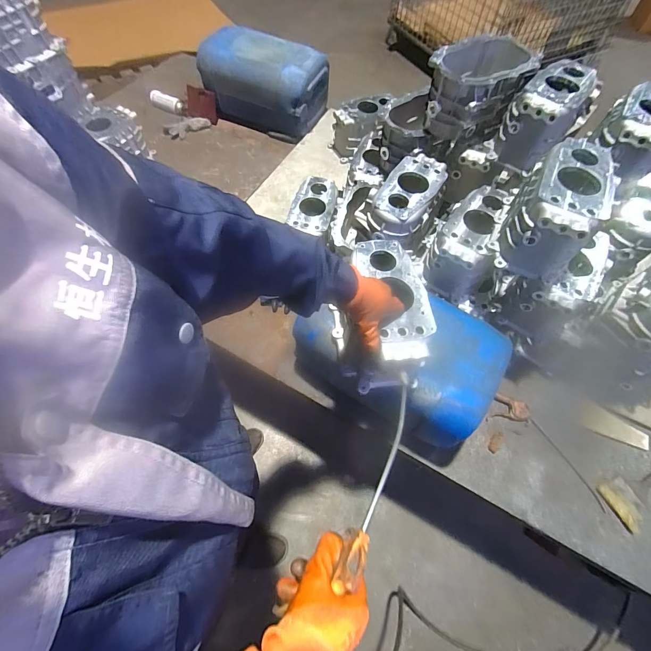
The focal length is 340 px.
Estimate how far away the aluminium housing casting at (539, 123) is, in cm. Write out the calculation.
Edge pixels: (591, 67), (497, 161)
True span ≈ 32.6 cm
Apparent span = √((591 − 497)² + (161 − 67)²) = 133 px
Distance = focal length × true span / apparent span = 340 × 32.6 / 133 = 83.3 cm
